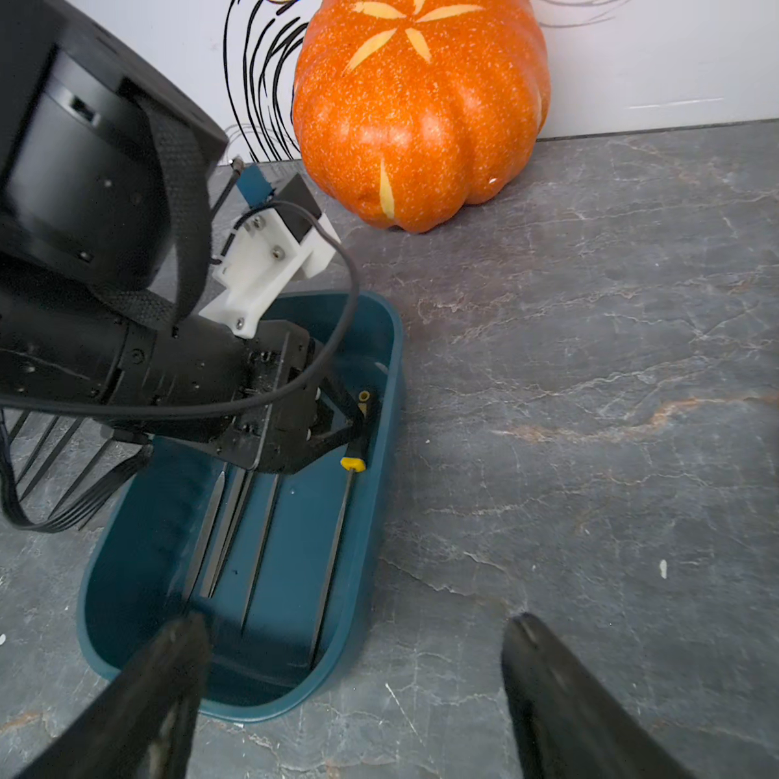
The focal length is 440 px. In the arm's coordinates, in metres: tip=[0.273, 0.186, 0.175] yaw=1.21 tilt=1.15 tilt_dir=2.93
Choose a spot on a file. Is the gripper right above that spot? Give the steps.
File: pixel (340, 539)
Spot straight below the gripper: (458, 706)
Offset right in the image ≈ -0.063 m
Offset up in the image ≈ 0.083 m
Image right, in the arm's axes = (cos(yaw), sin(yaw)) = (cos(1.21), sin(1.21)) = (0.353, 0.936)
Image up, in the arm's axes = (-sin(yaw), cos(yaw)) = (-0.936, 0.353)
Move = offset right * image right + offset up * image up = -0.063 * (0.353, 0.936) + 0.083 * (-0.936, 0.353) = (-0.100, -0.030) m
Goal = tip + move = (0.273, 0.186) + (-0.100, -0.030) = (0.173, 0.156) m
Distance to move = sqrt((-0.100)^2 + (-0.030)^2) = 0.104 m
Lined up (within 0.02 m)? 0.104 >= 0.02, so no
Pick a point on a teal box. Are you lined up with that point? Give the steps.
Teal box: pixel (103, 607)
Spot straight below the gripper: (458, 706)
Offset right in the image ≈ -0.186 m
Offset up in the image ≈ 0.041 m
Image right, in the arm's axes = (cos(yaw), sin(yaw)) = (cos(1.21), sin(1.21)) = (0.353, 0.936)
Image up, in the arm's axes = (-sin(yaw), cos(yaw)) = (-0.936, 0.353)
Move = offset right * image right + offset up * image up = -0.186 * (0.353, 0.936) + 0.041 * (-0.936, 0.353) = (-0.104, -0.160) m
Goal = tip + move = (0.273, 0.186) + (-0.104, -0.160) = (0.169, 0.026) m
Distance to move = sqrt((-0.104)^2 + (-0.160)^2) = 0.191 m
Lined up (within 0.02 m)? 0.191 >= 0.02, so no
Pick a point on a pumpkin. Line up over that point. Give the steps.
Pumpkin: pixel (416, 114)
Spot straight below the gripper: (458, 706)
Offset right in the image ≈ 0.031 m, ignoring height (the point only appears left of the landing spot because of the viewpoint)
Offset up in the image ≈ 0.338 m
Image right, in the arm's axes = (cos(yaw), sin(yaw)) = (cos(1.21), sin(1.21)) = (0.353, 0.936)
Image up, in the arm's axes = (-sin(yaw), cos(yaw)) = (-0.936, 0.353)
Move = offset right * image right + offset up * image up = 0.031 * (0.353, 0.936) + 0.338 * (-0.936, 0.353) = (-0.305, 0.148) m
Goal = tip + move = (0.273, 0.186) + (-0.305, 0.148) = (-0.032, 0.334) m
Distance to move = sqrt((-0.305)^2 + 0.148^2) = 0.339 m
Lined up to begin with (within 0.02 m)? 0.339 >= 0.02, so no
